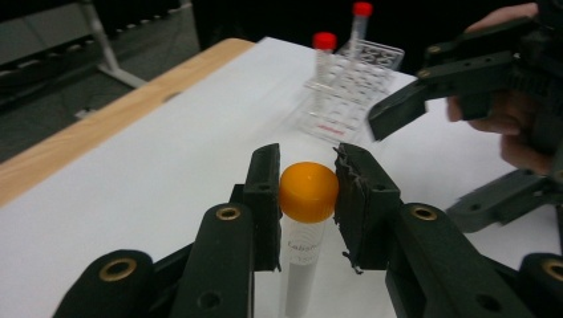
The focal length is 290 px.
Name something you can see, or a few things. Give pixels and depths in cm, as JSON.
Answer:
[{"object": "orange-capped tube", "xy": [306, 219], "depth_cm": 9.2}]

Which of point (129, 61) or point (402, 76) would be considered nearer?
point (402, 76)

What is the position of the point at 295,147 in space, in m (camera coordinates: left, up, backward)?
(-0.019, 0.014, -0.368)

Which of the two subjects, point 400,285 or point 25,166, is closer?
point 400,285

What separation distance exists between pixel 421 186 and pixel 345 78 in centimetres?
15.7

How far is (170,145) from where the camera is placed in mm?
365

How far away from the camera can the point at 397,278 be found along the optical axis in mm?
71

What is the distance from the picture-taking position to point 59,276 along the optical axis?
0.246 m

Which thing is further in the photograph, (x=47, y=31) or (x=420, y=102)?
(x=47, y=31)

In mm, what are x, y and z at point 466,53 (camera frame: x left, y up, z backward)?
(-119, 68, -182)

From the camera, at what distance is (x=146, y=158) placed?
1.141ft

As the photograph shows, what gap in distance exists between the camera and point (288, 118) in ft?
1.343

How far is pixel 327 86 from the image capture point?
33.8cm

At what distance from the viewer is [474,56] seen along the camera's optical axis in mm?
180

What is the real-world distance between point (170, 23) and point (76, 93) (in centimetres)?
102.5

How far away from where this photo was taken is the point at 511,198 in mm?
128

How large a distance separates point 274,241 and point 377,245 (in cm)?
2.8

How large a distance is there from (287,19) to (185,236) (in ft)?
3.562
